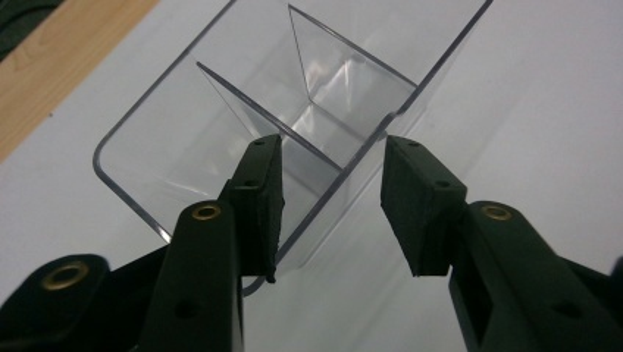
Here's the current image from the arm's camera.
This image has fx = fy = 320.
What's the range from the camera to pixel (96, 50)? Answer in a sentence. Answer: The camera's distance to pixel (96, 50) comes out to 258 millimetres.
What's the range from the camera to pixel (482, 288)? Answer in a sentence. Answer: The camera's distance to pixel (482, 288) comes out to 70 millimetres.
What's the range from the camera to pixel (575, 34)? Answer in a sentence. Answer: The camera's distance to pixel (575, 34) comes out to 190 millimetres.
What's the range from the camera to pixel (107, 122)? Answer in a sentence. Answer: The camera's distance to pixel (107, 122) comes out to 219 millimetres.
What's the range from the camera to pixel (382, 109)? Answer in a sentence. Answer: The camera's distance to pixel (382, 109) comes out to 195 millimetres.
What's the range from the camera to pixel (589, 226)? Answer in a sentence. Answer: The camera's distance to pixel (589, 226) comes out to 163 millimetres.
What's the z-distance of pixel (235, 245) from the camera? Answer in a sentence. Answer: Pixel (235, 245) appears at a camera distance of 71 millimetres.
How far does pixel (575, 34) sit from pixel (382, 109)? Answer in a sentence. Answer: As the crow flies, pixel (382, 109) to pixel (575, 34) is 124 millimetres.
